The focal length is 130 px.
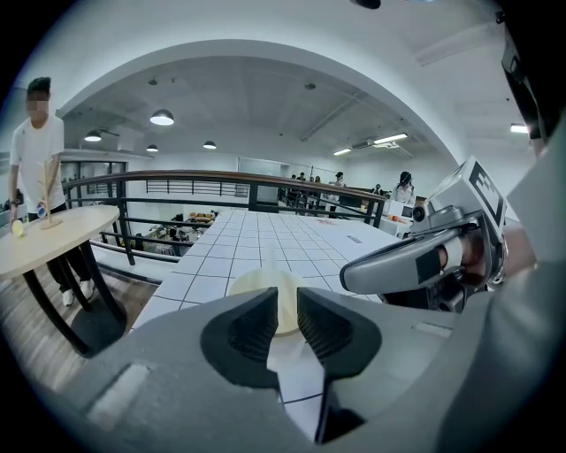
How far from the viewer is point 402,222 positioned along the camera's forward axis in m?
1.35

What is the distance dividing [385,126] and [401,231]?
404.4cm

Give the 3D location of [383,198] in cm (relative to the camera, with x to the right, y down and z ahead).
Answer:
(101.0, -26.6, 117.5)

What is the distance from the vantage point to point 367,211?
140.6cm

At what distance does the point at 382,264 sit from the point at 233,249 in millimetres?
332

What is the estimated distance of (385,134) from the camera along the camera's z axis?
3.37 m

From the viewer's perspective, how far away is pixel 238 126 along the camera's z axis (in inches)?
178.02

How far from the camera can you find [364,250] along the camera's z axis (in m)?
0.45

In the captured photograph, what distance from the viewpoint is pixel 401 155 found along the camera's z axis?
3.54 meters

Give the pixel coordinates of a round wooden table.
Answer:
[43,234]

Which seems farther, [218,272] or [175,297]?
[218,272]

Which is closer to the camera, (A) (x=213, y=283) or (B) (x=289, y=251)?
(A) (x=213, y=283)

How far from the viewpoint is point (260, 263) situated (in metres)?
0.30

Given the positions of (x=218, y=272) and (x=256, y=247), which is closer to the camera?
(x=218, y=272)

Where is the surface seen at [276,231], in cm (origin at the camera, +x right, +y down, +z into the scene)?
(-3.3, 2.7, 52.2)

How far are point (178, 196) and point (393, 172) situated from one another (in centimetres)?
930.1

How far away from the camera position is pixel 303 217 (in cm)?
84.5

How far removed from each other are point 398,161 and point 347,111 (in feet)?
8.62
